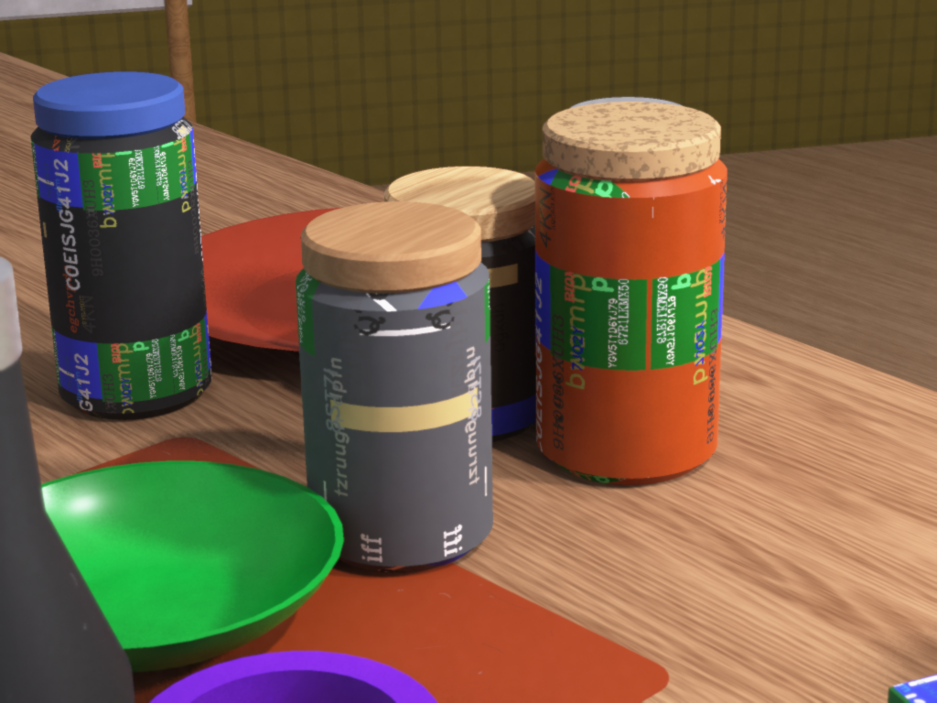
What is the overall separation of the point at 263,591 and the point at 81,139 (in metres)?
0.235

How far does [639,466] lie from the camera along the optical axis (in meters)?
0.781

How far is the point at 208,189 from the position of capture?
1.203 meters

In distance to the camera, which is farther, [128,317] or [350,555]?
[128,317]

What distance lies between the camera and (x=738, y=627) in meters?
0.680

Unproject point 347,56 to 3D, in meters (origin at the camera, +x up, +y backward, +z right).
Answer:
(0.609, -3.835, -0.250)

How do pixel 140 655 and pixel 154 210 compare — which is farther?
pixel 154 210

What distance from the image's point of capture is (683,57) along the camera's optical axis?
4.013m

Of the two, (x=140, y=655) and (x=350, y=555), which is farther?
(x=350, y=555)

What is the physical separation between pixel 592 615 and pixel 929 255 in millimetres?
2903

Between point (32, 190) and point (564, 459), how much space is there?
548 mm

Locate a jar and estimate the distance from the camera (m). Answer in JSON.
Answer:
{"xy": [122, 243], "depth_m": 0.827}

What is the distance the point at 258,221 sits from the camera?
3.514 ft

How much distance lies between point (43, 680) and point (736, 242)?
10.675ft

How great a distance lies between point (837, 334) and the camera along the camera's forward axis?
3.104 metres

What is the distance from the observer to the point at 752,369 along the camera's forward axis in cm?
90.7

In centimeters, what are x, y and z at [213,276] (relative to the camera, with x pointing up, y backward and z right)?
(4.1, -101.3, -13.9)

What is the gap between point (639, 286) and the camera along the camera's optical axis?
2.465 ft
